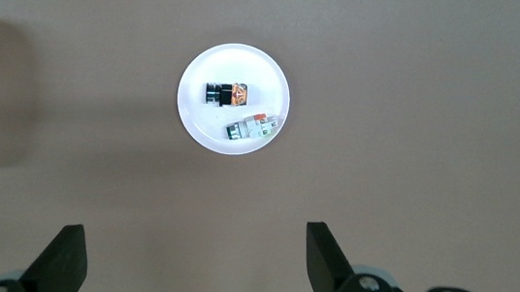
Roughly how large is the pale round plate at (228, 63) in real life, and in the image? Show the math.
True size ≈ 18.5 cm
Edges: (178, 99), (289, 99)
Size in the image = 289 − 178 = 111 px
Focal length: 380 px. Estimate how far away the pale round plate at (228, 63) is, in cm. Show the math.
Depth = focal length × true size ÷ size in the image = 380 × 18.5 ÷ 111 = 63.3 cm
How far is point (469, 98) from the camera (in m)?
0.626
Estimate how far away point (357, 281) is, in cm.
10.6
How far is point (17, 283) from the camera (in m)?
0.107
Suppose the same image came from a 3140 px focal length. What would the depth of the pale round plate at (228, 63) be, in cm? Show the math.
Depth = focal length × true size ÷ size in the image = 3140 × 18.5 ÷ 111 = 523.3 cm
